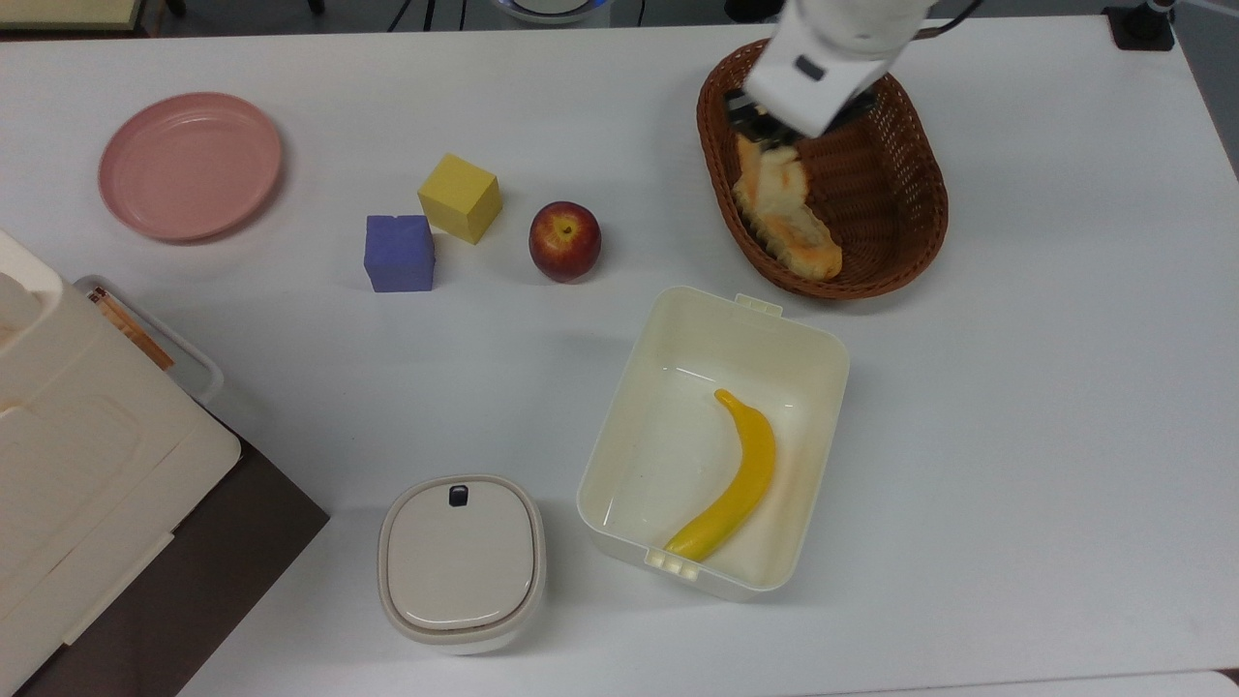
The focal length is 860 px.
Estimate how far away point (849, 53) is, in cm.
56.6
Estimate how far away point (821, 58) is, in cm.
57.4
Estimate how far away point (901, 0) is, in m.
0.508
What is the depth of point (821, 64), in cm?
57.4
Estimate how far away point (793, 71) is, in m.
0.577
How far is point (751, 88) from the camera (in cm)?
58.5
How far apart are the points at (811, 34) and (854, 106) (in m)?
0.165
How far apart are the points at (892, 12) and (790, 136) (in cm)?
24.4
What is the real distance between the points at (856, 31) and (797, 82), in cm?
4.9
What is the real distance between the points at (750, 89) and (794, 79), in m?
0.029
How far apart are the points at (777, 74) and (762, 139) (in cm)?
18.4
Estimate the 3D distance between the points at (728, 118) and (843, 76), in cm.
13.9
